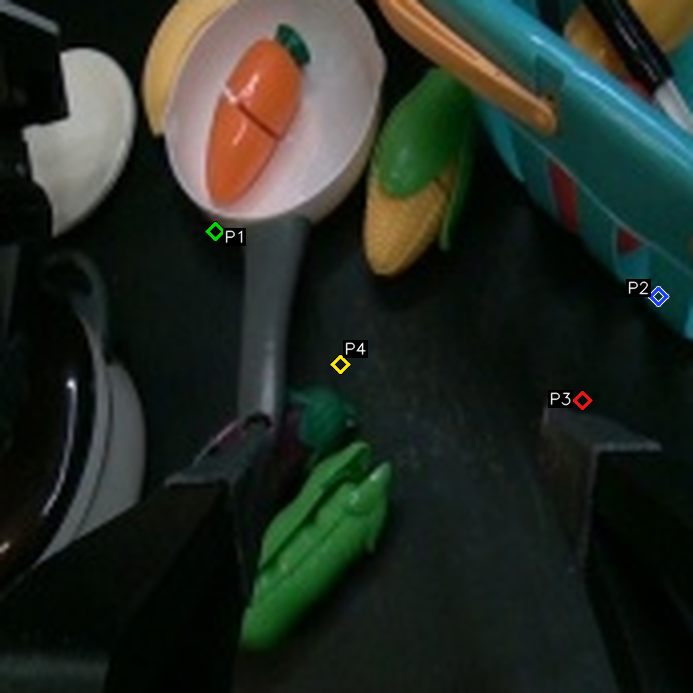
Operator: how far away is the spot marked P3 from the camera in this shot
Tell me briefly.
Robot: Somewhere near 27.4 cm.
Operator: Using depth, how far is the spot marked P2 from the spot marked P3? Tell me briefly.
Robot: Estimated: 4.6 cm.
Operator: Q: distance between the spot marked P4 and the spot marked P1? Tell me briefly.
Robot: It comes to 10.0 cm.
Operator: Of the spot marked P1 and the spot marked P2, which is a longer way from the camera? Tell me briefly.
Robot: That's the spot marked P1.
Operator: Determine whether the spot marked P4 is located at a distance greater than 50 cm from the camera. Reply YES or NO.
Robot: NO
